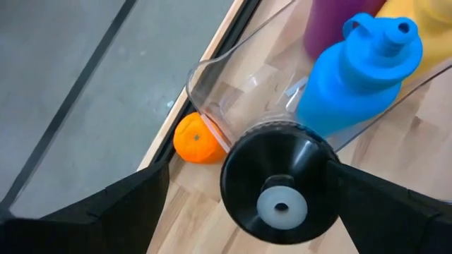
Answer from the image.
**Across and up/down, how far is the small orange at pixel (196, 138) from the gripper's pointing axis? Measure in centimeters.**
The gripper should go 5.1 centimeters to the left and 5.7 centimeters down.

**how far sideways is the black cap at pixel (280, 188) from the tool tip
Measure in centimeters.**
1.4 centimeters to the right or so.

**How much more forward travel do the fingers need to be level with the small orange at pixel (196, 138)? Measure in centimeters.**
Around 17.7 centimeters forward.

